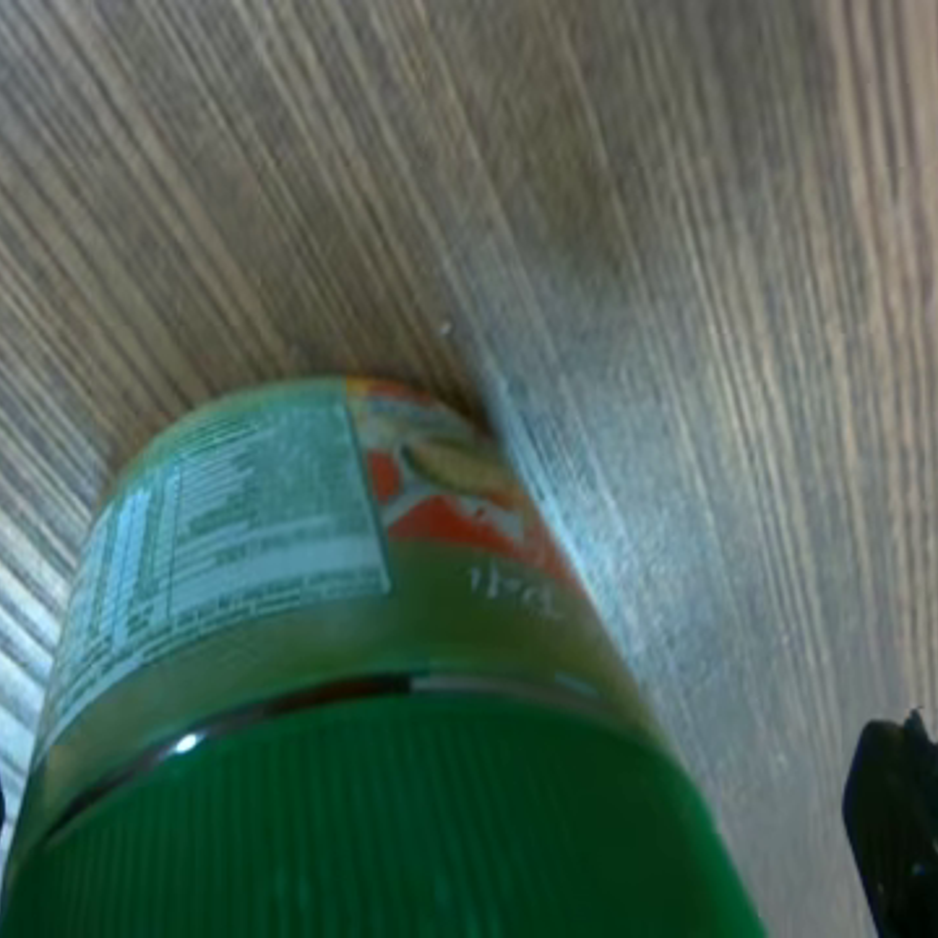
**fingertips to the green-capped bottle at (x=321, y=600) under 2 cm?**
no

